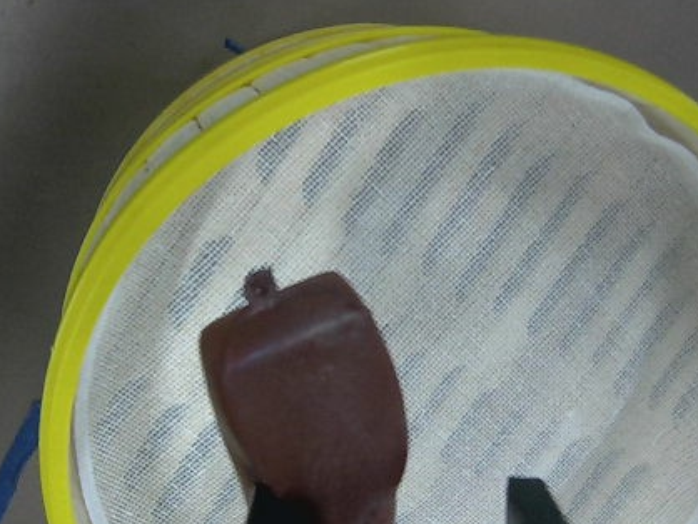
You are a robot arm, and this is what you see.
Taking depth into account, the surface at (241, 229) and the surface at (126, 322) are 4.1 cm apart.
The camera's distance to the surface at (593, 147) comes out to 22.3 cm.
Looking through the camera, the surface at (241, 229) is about 21.7 cm away.
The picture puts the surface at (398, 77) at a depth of 18.7 cm.
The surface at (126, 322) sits 21.2 cm from the camera.
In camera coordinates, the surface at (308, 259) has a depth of 22.7 cm.
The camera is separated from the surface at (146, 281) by 21.0 cm.
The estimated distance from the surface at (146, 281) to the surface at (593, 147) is 13.2 cm.
